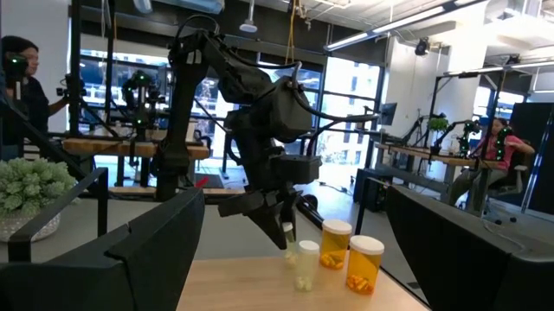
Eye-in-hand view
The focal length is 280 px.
**For the white cap @ (368, 245) to be kept by the crop, which half of the frame should be trimmed off, right or left?**
left

**Which half of the picture would contain the white cap @ (368, 245), left or right, after a flip that keeps the left and right edges where they are?**
right

**Would an arrow drawn from the gripper pointing away from the yellow medicine bottle @ (338, 228) aim to the left or right?**
left

